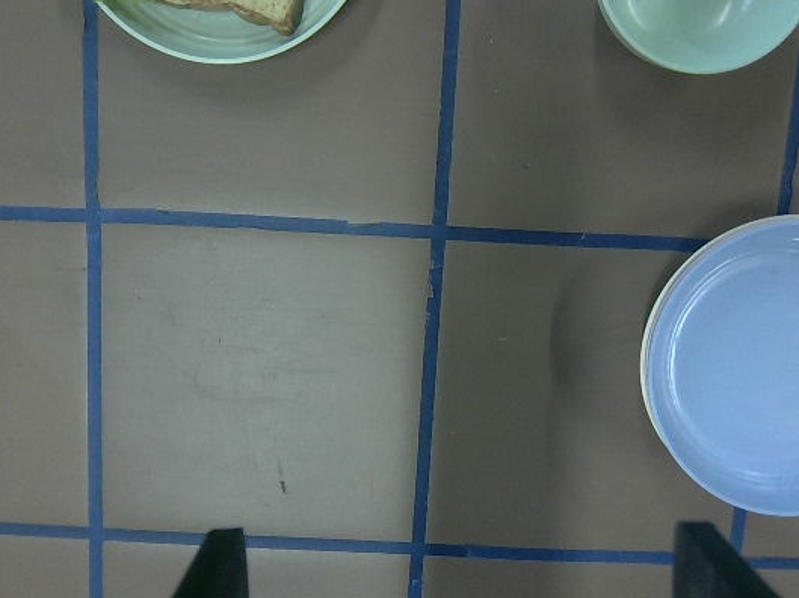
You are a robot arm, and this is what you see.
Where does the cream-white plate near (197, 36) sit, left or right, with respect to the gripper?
left
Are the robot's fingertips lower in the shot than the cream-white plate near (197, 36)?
yes
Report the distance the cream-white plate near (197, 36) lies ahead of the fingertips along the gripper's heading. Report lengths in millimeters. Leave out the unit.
328
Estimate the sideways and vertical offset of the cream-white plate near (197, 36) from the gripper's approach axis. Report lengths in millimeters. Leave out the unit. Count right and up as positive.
[-149, 193]
